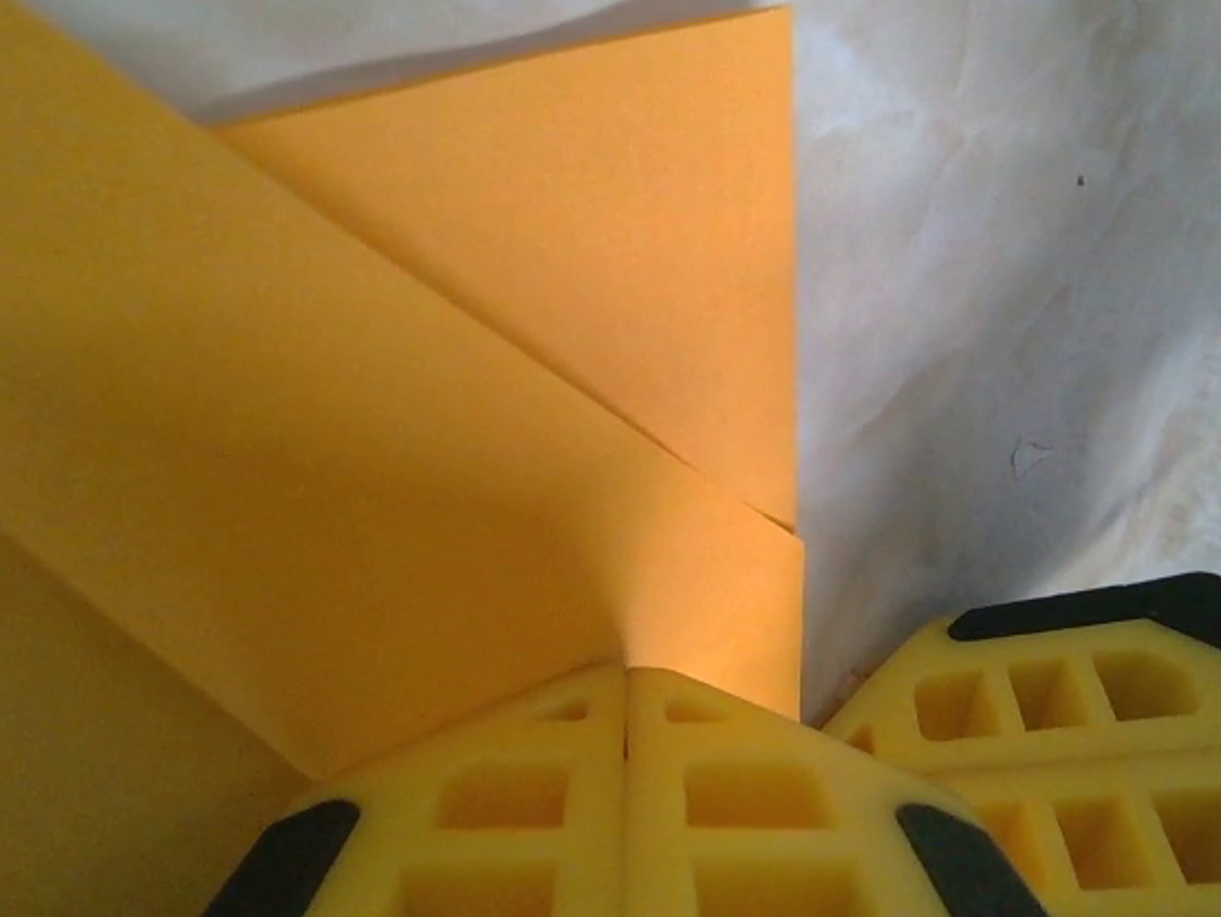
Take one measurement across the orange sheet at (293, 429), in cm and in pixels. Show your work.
Physical span: about 3.1 cm
Endpoints: (147, 644), (402, 271)
Apparent span = sqrt((402 - 147)^2 + (644 - 271)^2) = 452 px
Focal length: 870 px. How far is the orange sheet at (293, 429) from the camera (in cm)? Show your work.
Distance from the camera = focal length * physical span / apparent span = 870 * 3.1 / 452 = 6.0 cm
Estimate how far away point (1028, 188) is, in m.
0.122
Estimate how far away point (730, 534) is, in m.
0.097
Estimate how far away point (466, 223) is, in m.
0.065
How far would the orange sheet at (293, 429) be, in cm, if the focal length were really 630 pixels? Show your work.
Distance from the camera = focal length * physical span / apparent span = 630 * 3.1 / 452 = 4.3 cm
